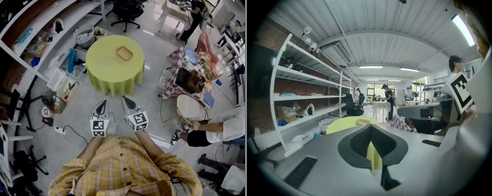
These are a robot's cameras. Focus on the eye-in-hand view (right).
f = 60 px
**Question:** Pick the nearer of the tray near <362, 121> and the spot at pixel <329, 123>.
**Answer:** tray near <362, 121>

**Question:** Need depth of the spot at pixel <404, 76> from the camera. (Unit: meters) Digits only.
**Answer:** 4.94

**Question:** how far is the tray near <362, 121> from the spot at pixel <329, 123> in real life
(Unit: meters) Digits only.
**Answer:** 1.24

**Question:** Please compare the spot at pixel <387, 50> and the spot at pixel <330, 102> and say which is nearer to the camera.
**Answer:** spot at pixel <387, 50>

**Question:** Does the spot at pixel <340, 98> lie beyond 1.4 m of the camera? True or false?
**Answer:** True

